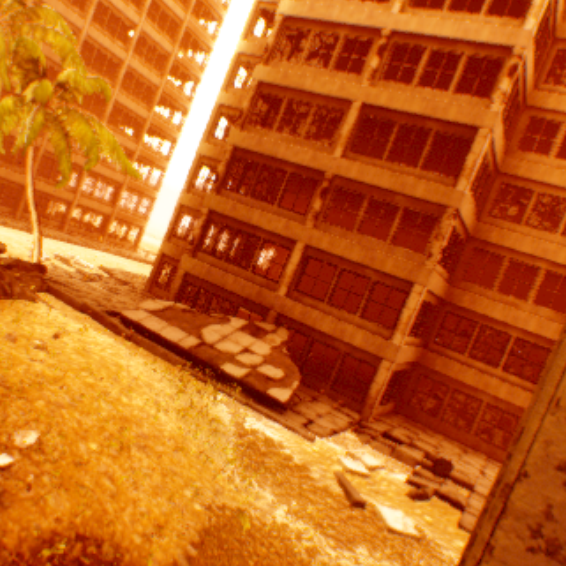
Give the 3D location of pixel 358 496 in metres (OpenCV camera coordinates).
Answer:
(1.78, 5.30, 14.39)

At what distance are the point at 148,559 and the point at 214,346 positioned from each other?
469 inches

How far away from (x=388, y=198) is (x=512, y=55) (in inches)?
252

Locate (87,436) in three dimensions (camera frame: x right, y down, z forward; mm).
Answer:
(-3565, 2773, 9800)

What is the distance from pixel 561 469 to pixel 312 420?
1243cm

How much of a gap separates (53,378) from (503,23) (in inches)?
789

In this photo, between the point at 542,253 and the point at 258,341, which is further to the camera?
the point at 542,253

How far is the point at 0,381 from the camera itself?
9147 millimetres

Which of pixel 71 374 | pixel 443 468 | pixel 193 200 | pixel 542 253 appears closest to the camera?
pixel 71 374

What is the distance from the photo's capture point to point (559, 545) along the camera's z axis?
706 centimetres

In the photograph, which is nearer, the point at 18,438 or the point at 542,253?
the point at 18,438

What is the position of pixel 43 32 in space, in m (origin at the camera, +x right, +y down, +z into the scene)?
(-9.41, -9.76, 20.93)

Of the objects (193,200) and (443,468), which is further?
(193,200)

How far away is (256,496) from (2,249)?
32.3ft

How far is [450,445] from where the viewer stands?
23.5 meters

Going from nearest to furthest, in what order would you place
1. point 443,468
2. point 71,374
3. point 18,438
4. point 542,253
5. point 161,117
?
1. point 18,438
2. point 71,374
3. point 443,468
4. point 542,253
5. point 161,117

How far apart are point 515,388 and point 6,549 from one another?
2186 centimetres

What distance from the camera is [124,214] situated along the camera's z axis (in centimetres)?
5037

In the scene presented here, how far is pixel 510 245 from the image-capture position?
2535 cm

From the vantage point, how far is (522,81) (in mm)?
23700

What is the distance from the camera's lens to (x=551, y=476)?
7174 millimetres

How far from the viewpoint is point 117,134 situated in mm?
46092

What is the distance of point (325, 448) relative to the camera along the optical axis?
16890mm
